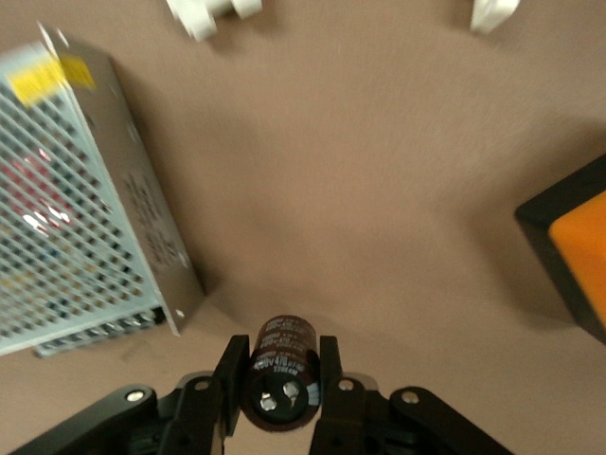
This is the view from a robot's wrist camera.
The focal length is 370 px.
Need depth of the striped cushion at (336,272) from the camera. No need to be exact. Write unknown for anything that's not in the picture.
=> unknown
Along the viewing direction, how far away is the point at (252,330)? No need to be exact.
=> Its depth is about 19cm.
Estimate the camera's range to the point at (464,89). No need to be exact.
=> It's about 16cm away.
